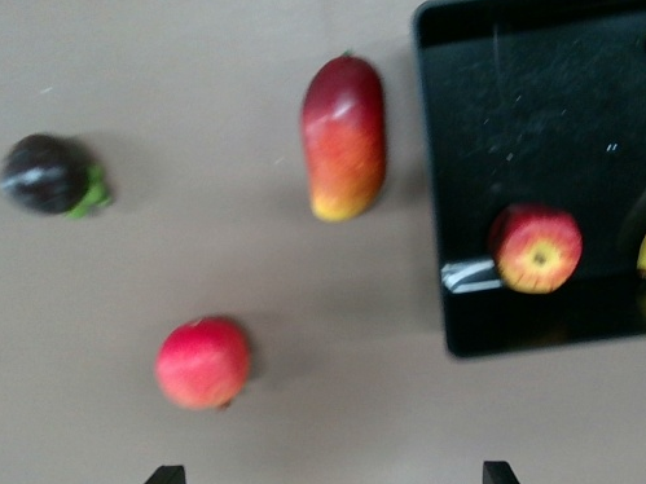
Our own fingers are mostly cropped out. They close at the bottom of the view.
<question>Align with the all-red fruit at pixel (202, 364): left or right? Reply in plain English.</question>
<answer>Aligning the TCP with the all-red fruit at pixel (202, 364) requires a shift to the left.</answer>
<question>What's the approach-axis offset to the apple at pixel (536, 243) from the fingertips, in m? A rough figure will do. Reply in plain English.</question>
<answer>Along the tool axis, the apple at pixel (536, 243) sits beyond the tool tip by 0.22 meters.</answer>
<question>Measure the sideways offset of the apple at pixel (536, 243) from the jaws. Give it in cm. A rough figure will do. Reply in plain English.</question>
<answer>I need to move sideways to line up with the apple at pixel (536, 243), and the move is 14 centimeters right.</answer>
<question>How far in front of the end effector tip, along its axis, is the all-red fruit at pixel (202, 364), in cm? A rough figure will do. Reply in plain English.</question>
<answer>Moving straight along its axis, the tool tip reaches the level of the all-red fruit at pixel (202, 364) after 25 centimeters.</answer>
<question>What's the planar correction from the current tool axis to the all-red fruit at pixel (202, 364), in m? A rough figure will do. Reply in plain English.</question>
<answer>The alignment correction needed for the all-red fruit at pixel (202, 364) in the end effector's frame is 0.13 meters left and 0.03 meters down.</answer>
